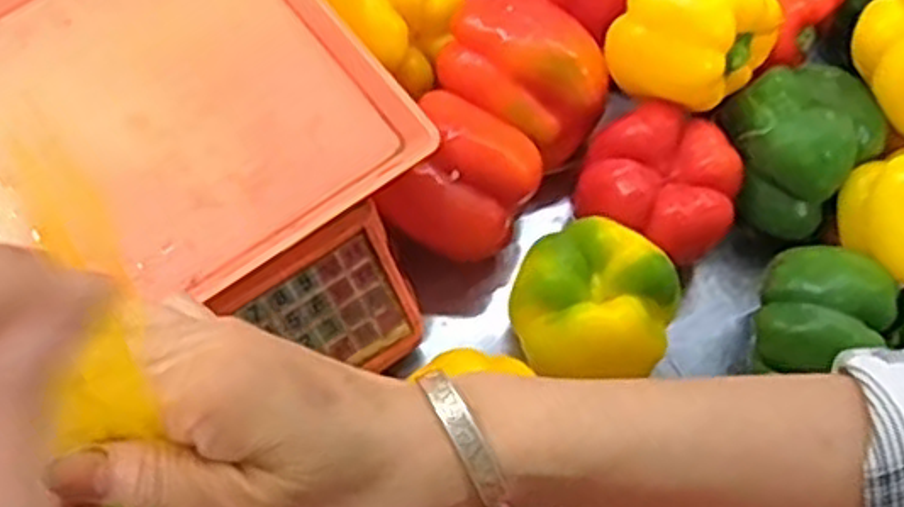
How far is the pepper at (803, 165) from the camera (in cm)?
59.4
